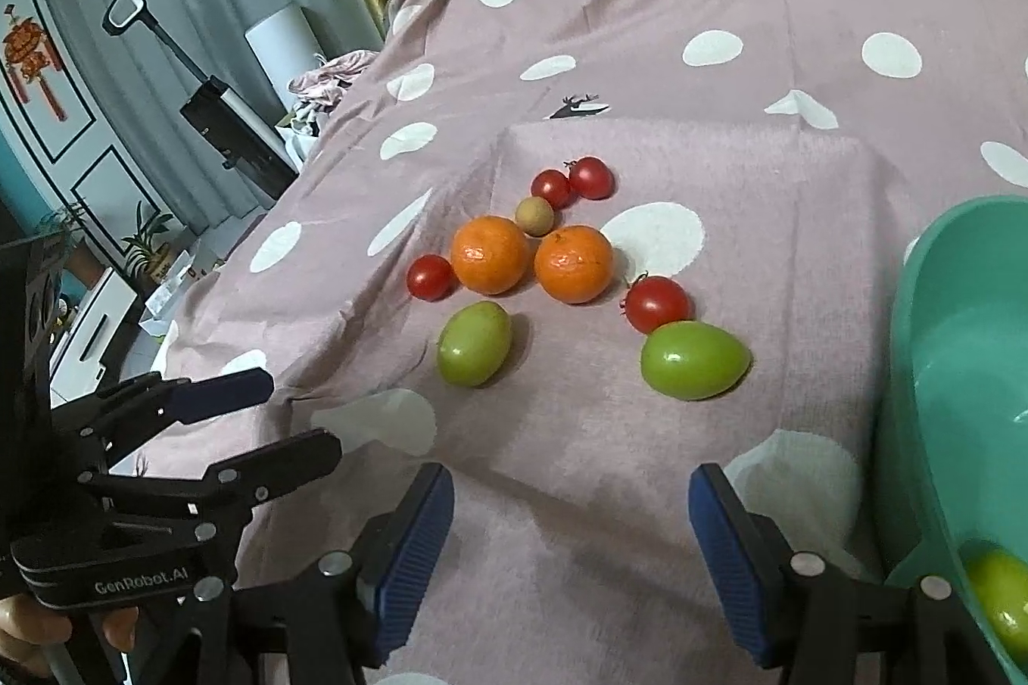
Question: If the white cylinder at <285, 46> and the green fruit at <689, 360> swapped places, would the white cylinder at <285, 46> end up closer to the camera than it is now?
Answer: Yes

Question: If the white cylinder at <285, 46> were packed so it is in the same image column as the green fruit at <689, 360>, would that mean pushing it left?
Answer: No

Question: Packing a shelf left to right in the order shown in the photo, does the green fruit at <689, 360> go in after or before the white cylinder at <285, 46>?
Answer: After

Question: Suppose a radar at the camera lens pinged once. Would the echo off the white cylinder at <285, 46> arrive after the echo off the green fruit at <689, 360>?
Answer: Yes

